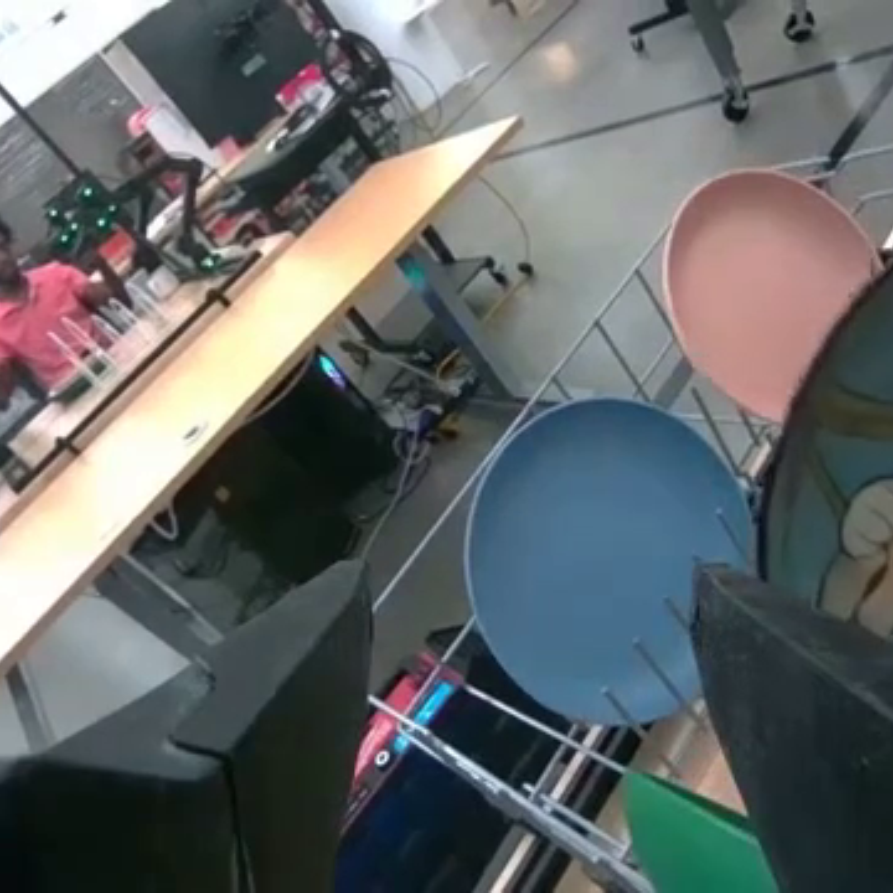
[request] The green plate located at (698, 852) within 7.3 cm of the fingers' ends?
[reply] No
